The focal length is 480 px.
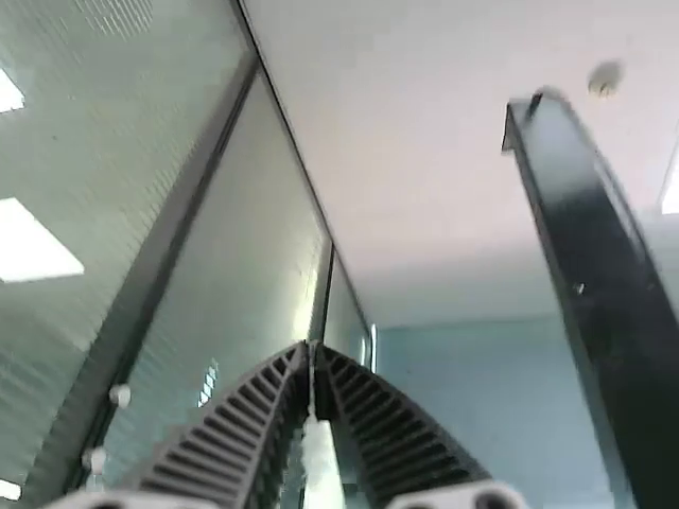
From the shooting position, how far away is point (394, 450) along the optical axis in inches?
3.70

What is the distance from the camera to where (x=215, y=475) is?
0.09m

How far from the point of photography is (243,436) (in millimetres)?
96
